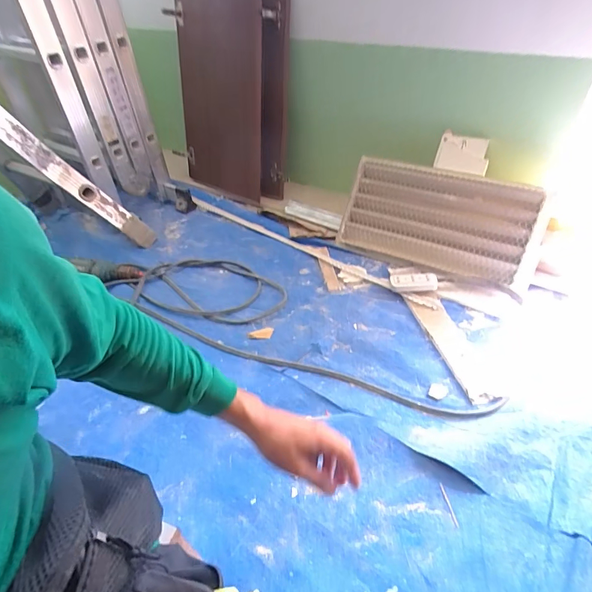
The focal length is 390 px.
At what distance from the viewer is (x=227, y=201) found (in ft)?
4.703

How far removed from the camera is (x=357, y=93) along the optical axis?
1.286 metres

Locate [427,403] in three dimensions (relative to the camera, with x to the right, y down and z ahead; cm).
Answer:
(27.2, 22.4, 80.8)

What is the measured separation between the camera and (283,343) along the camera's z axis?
94.8 cm

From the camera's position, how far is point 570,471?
690mm

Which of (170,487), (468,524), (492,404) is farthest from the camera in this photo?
(492,404)

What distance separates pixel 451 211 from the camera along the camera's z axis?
1028mm

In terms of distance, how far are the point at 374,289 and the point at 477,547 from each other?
60.0 centimetres

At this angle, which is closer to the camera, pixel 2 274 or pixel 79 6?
pixel 2 274

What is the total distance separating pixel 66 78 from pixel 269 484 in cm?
122.4

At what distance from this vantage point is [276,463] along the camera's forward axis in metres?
0.489

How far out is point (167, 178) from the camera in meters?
1.429

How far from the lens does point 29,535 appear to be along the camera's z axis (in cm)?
26.9

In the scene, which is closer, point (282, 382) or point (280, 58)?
point (282, 382)

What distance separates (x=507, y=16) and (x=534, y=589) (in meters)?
1.372

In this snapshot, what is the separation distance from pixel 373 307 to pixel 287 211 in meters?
0.497

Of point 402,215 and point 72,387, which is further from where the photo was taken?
point 402,215

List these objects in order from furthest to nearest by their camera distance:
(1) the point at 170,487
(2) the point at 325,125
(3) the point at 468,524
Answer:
(2) the point at 325,125 → (1) the point at 170,487 → (3) the point at 468,524

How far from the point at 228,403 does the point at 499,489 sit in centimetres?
52.4

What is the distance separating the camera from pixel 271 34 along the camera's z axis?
1163mm

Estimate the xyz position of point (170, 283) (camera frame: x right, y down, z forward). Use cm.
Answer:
(-36.6, -3.8, 114.3)

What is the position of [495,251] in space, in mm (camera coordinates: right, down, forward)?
(501, -110, 981)

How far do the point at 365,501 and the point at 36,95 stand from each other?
1.476 metres
